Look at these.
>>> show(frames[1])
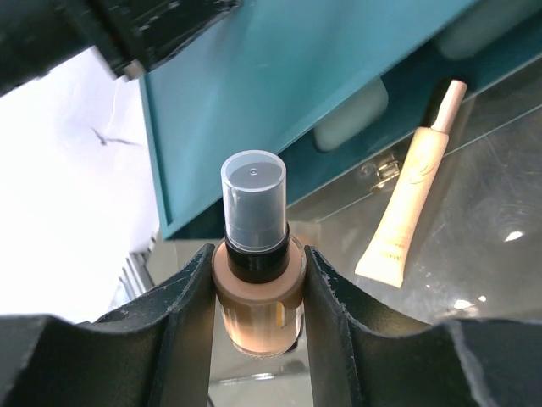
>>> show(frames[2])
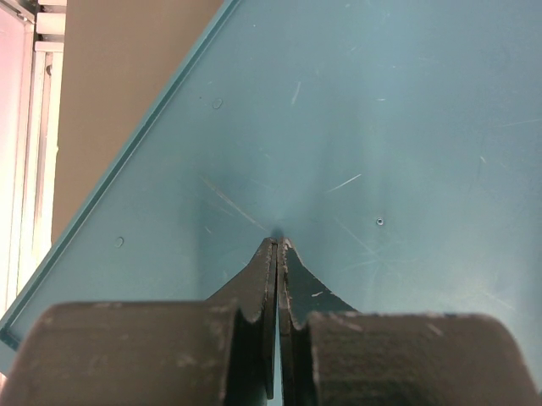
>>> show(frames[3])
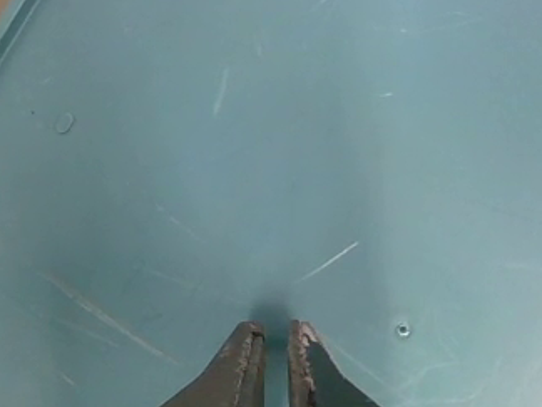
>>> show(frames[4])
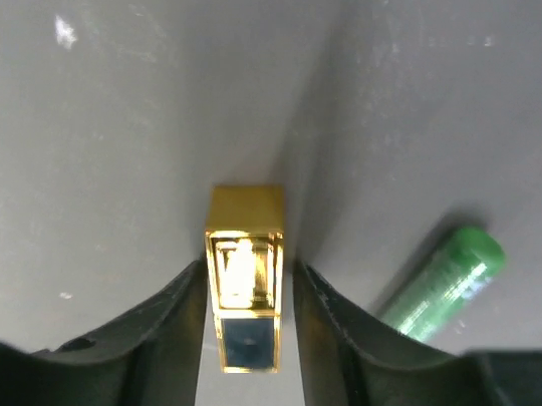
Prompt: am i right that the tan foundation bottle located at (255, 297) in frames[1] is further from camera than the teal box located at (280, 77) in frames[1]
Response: No

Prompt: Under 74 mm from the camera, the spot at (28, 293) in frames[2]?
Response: No

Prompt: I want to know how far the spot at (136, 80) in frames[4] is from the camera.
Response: 107 mm

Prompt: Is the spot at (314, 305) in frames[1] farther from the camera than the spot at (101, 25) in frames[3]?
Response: No

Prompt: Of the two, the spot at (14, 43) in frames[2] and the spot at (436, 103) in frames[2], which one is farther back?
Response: The spot at (14, 43) in frames[2]

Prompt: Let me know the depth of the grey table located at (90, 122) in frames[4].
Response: 115 mm

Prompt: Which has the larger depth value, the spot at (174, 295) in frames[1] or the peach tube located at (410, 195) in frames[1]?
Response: The peach tube located at (410, 195) in frames[1]

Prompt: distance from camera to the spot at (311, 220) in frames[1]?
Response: 362 mm

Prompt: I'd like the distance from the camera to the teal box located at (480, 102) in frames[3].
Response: 158 mm

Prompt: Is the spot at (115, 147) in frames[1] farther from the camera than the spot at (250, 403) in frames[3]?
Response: Yes

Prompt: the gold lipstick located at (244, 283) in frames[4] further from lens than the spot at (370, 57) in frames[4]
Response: Yes

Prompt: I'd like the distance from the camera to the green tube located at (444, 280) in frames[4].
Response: 135 mm

